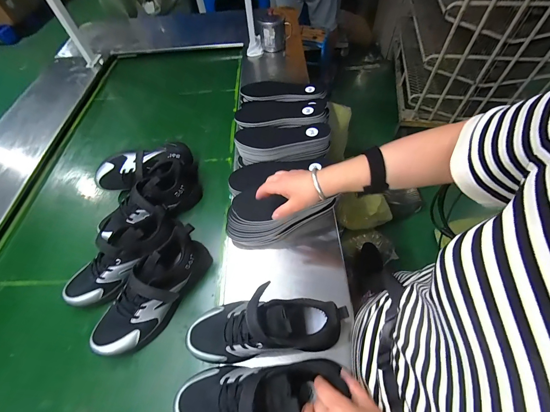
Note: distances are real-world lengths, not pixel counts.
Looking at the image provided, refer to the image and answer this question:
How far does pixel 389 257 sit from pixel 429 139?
90.0 centimetres

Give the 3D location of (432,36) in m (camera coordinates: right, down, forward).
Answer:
(0.919, -0.993, 1.493)

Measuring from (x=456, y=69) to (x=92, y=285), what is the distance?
1.61 meters

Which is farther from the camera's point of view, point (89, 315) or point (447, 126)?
point (89, 315)

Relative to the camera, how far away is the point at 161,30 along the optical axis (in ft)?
6.32

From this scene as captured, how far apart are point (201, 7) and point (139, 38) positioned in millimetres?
684

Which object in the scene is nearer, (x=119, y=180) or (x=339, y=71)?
(x=119, y=180)

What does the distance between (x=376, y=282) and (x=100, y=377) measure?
915mm

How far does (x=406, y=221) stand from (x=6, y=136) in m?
1.69

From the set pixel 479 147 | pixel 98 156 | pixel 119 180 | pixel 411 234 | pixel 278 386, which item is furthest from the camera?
pixel 411 234

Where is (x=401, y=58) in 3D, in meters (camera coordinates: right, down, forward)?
(0.859, -1.003, 1.730)

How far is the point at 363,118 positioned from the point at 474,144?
1621mm

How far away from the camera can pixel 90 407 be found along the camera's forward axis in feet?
1.38

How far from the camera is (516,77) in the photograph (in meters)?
1.20

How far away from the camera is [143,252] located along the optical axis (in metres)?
0.50

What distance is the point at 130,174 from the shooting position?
1.987ft

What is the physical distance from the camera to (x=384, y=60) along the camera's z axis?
81.81 inches

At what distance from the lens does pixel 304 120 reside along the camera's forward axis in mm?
604

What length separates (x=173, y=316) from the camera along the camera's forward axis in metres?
0.51

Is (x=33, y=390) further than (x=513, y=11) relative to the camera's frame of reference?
No

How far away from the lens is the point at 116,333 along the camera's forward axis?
43.9 cm

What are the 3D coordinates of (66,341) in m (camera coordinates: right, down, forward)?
(-0.390, 0.254, 0.478)

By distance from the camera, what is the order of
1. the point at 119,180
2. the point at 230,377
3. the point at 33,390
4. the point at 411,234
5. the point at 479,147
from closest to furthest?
1. the point at 479,147
2. the point at 230,377
3. the point at 33,390
4. the point at 119,180
5. the point at 411,234
